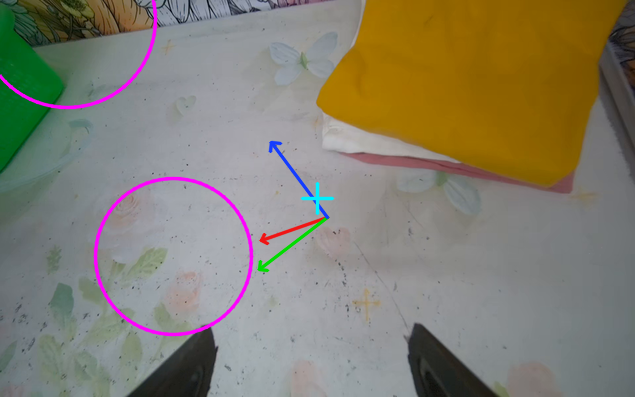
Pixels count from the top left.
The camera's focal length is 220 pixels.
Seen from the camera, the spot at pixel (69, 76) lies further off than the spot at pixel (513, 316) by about twenty-one centimetres.
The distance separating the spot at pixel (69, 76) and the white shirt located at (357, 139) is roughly fifty-four centimetres.
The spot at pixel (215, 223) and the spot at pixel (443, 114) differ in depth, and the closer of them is the spot at pixel (443, 114).
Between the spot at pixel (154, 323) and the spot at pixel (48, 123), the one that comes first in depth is the spot at pixel (154, 323).
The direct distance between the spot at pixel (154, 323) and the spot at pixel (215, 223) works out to twelve centimetres.
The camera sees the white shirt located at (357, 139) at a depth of twenty-four centimetres.
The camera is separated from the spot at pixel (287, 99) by thirty-one centimetres.
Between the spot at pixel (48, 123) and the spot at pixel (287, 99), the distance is forty-two centimetres.
